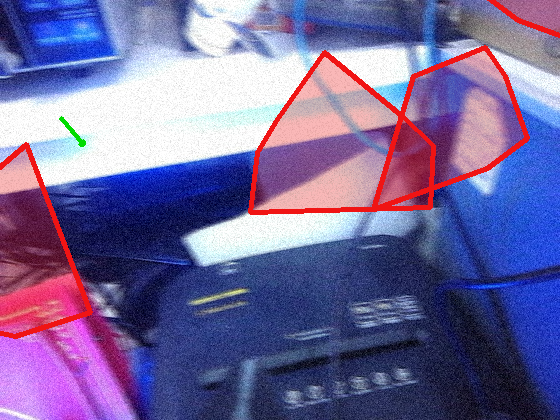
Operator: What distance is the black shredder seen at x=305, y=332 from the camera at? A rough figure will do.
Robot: I'd say 435 millimeters.
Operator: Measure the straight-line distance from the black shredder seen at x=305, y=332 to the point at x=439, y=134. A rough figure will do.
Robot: Around 265 millimeters, point to point.
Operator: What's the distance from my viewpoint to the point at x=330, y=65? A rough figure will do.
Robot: Looks like 422 millimeters.
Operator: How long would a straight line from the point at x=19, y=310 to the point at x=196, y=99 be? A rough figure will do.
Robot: That's roughly 298 millimeters.
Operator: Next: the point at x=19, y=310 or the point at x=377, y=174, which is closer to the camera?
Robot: the point at x=19, y=310
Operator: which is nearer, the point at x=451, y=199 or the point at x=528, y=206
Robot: The point at x=528, y=206 sits closer.
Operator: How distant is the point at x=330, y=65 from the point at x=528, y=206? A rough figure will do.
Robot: The distance is about 233 millimeters.
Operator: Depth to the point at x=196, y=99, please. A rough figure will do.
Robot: That's 401 millimeters.
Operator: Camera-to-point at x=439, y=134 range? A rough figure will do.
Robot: I'd say 447 millimeters.
